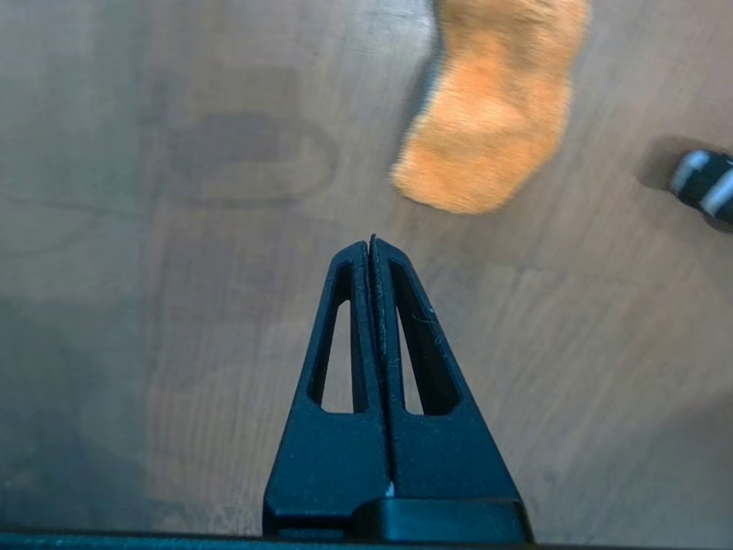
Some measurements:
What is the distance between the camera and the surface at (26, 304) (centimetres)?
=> about 34.9 cm
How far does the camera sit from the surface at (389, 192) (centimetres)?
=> about 34.1 cm
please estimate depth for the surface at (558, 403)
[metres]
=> about 0.459 m
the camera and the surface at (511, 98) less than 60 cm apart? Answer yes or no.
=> yes
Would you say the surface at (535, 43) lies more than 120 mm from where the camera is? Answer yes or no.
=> yes
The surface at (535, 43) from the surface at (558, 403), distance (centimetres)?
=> about 32.1 cm
